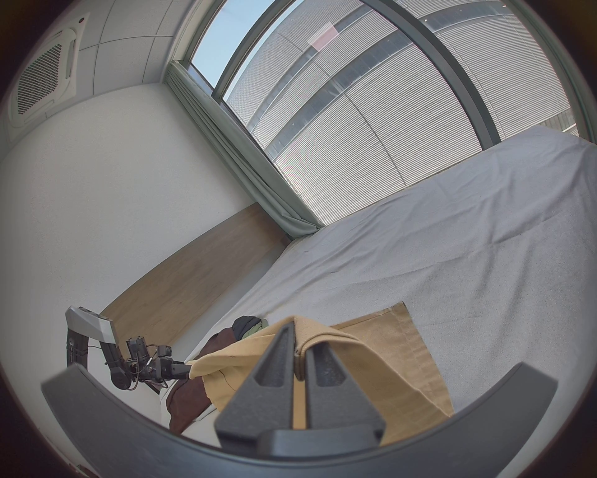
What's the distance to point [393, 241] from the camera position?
The depth is 0.481m.
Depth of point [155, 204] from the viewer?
The camera is 0.845m from point [155, 204].
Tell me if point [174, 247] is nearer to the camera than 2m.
yep
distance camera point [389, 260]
Close to 0.419m.
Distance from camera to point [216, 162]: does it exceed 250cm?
nope
